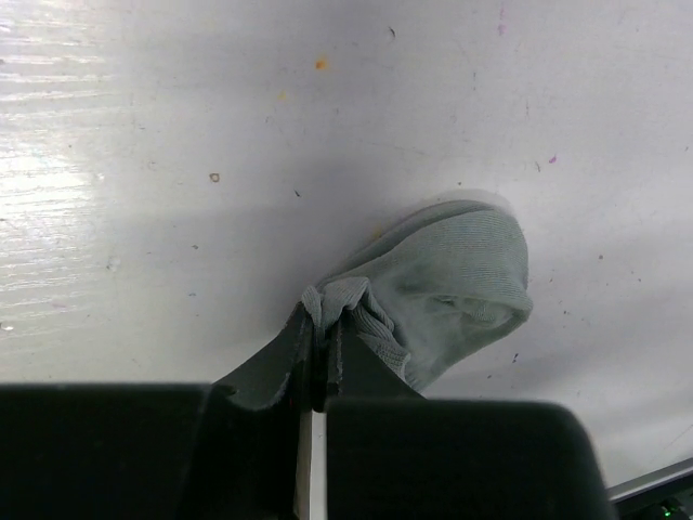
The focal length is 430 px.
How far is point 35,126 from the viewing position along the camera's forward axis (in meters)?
0.102

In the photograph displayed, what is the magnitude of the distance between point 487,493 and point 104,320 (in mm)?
134

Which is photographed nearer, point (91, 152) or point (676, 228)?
point (91, 152)

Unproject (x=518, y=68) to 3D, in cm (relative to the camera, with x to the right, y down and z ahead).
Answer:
(5.6, -6.3, 13.7)

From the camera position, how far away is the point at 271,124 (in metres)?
0.120

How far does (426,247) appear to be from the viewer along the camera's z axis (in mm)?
149

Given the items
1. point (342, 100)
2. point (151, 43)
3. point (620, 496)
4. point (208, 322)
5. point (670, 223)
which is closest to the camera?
point (151, 43)

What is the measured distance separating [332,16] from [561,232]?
129mm

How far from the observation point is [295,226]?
0.138 metres

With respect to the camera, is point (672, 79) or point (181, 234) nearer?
point (181, 234)

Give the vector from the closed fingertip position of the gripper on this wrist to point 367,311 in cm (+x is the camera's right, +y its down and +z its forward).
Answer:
(1.4, 0.0, 0.1)

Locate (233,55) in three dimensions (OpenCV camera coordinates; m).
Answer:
(-0.029, -0.053, 0.108)

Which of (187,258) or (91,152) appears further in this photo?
(187,258)

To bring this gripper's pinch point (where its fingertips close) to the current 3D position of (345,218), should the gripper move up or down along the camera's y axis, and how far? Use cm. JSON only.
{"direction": "up", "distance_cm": 3.3}

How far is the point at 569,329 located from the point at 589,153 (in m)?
0.097

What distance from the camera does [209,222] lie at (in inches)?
5.04

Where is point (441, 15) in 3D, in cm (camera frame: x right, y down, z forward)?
(2.8, -7.1, 12.0)

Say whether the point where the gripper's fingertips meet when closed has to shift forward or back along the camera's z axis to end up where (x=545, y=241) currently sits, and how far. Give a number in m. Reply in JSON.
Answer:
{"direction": "forward", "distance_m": 0.031}

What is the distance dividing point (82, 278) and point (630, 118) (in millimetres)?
201

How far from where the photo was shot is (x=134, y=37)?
0.100 metres

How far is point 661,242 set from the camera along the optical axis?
0.681 feet

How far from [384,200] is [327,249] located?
1.01 inches

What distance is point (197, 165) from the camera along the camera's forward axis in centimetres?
11.9

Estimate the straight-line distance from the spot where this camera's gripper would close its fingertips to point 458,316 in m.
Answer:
0.058

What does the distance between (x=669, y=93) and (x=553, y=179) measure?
0.181 ft

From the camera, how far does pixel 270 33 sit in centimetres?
10.9

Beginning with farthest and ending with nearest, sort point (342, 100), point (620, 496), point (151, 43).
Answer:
1. point (620, 496)
2. point (342, 100)
3. point (151, 43)
